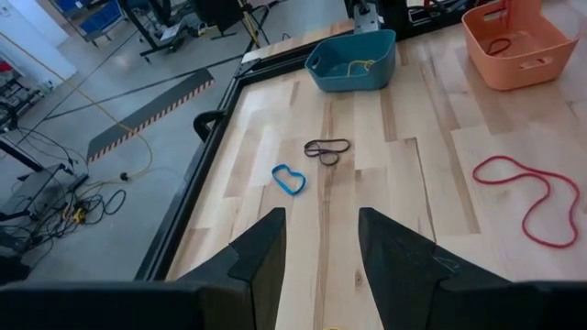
Q: Measure the width of the blue basket at [370, 46] from the image. [cm] A rough figure will do. Leave out the unit.
A: 16
